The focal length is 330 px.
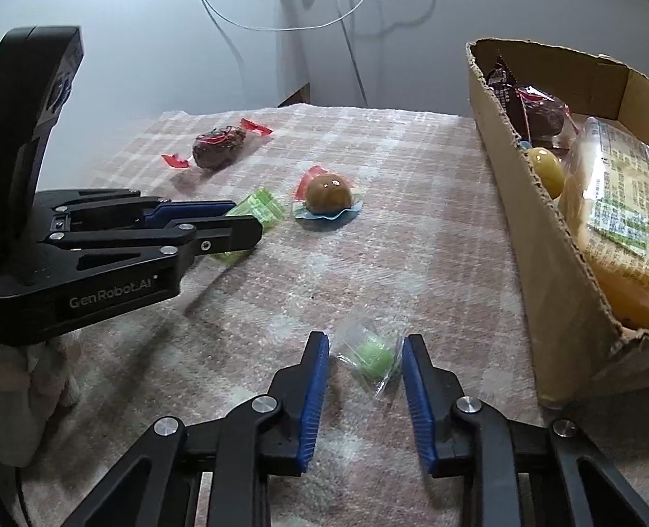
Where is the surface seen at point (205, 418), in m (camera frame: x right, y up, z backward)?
(-0.053, -0.066, -0.121)

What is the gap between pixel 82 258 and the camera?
0.088 metres

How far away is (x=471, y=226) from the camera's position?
156 mm

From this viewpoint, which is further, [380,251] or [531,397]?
[380,251]

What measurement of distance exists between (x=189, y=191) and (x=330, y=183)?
12.8cm

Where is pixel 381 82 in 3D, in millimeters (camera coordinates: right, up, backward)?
(111, 384, -605)

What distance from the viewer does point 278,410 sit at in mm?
78

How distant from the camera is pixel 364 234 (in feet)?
0.549

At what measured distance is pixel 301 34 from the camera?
0.588 meters

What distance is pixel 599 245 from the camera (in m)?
0.088

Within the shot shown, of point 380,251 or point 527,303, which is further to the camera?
point 380,251

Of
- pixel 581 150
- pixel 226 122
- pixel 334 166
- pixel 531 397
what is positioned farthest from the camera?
pixel 226 122

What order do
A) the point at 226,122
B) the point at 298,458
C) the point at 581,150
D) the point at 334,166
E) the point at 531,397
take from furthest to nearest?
the point at 226,122, the point at 334,166, the point at 581,150, the point at 531,397, the point at 298,458

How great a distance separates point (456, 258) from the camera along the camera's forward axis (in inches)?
5.72

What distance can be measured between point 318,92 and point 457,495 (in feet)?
2.571

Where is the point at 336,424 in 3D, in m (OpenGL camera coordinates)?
(0.003, -0.060, -0.111)

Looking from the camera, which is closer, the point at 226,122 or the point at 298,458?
the point at 298,458

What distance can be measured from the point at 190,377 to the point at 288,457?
88 millimetres

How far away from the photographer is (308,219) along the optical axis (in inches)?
7.24

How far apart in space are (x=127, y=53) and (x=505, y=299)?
49.7cm

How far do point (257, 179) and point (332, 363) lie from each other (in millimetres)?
147

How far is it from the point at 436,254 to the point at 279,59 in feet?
2.026

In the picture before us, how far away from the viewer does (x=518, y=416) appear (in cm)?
9.5
